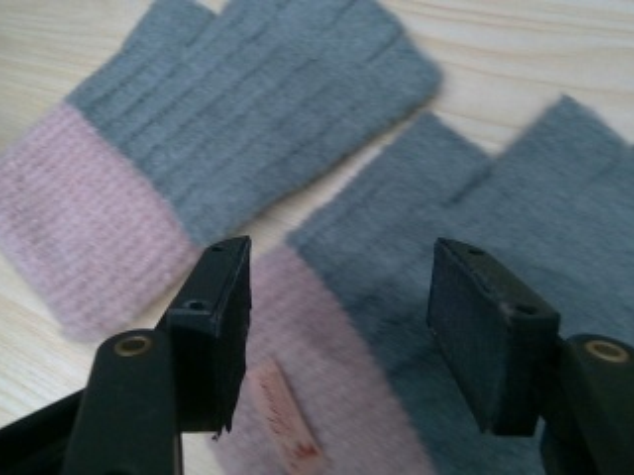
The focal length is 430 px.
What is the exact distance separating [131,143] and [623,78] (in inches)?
6.54

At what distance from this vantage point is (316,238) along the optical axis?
131 mm

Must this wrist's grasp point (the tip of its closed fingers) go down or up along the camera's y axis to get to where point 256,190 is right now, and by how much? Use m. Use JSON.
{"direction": "up", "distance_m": 0.022}

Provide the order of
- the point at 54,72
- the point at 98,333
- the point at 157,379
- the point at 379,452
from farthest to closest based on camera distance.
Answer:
the point at 54,72 → the point at 98,333 → the point at 379,452 → the point at 157,379

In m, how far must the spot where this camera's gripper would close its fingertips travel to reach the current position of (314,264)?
0.02

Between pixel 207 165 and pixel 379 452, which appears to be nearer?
pixel 379 452

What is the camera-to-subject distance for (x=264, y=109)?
14.9 centimetres

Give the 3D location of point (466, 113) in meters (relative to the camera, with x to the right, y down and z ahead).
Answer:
(0.051, -0.042, 0.149)

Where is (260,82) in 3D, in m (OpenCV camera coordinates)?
(-0.020, -0.056, 0.153)

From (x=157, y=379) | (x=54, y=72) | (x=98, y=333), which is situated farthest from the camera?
(x=54, y=72)

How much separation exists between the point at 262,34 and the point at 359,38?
1.45 inches

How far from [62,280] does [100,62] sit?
10.3cm

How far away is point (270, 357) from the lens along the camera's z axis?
0.12 metres

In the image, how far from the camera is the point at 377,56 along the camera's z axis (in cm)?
14.9

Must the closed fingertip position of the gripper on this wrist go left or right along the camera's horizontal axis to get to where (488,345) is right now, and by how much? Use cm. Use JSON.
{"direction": "right", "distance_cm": 2.5}

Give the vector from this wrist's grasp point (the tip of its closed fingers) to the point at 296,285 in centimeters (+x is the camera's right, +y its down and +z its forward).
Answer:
(-1.0, 0.8, 1.2)

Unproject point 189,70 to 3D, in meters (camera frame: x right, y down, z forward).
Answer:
(-0.048, -0.063, 0.159)

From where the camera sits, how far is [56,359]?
148 millimetres

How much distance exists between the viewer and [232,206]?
13.9 cm

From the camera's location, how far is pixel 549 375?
0.07 meters

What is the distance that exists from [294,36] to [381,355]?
11.6 centimetres

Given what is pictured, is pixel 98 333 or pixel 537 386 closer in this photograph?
pixel 537 386

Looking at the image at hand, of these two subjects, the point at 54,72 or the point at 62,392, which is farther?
the point at 54,72

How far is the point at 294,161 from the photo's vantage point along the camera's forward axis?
0.14 m

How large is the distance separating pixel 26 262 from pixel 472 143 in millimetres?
148

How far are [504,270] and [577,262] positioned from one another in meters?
0.05

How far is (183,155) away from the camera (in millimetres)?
147
